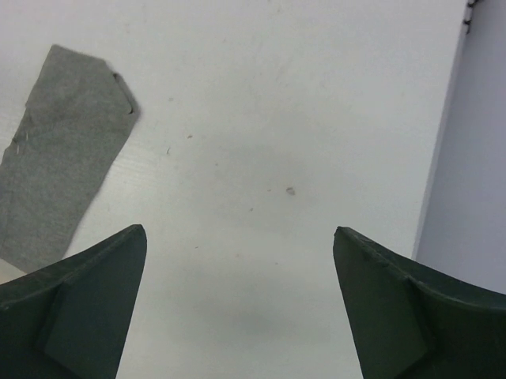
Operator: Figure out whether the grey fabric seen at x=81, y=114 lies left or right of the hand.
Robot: Left.
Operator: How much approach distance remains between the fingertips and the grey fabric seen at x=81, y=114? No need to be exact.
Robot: 8in.
